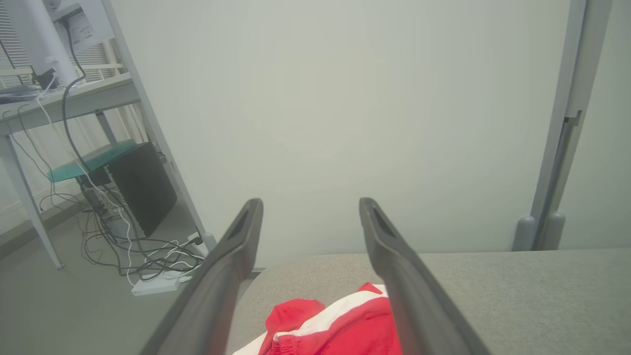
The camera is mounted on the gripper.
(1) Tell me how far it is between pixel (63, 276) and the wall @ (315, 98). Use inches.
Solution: About 62.6 in
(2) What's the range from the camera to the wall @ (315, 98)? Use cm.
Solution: About 56.8 cm
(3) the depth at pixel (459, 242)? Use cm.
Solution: About 67.5 cm
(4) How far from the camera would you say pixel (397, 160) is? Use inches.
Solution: About 23.6 in
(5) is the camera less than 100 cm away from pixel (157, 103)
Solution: Yes
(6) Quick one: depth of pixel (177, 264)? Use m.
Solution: About 1.069 m
